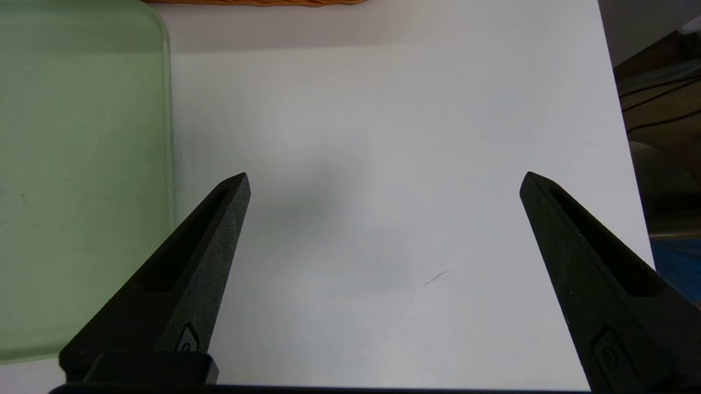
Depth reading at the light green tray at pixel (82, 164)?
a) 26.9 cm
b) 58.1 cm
a
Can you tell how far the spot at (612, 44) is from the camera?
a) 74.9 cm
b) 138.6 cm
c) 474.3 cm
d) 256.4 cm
a
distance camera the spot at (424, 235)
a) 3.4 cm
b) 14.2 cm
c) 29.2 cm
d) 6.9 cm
c
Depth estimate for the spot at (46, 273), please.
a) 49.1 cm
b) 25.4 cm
b
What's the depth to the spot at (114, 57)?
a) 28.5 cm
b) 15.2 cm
a
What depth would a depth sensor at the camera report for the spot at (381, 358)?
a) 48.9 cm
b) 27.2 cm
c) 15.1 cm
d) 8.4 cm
b
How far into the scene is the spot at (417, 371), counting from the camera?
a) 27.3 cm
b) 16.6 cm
a
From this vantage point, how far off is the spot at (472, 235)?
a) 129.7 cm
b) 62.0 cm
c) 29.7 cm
c
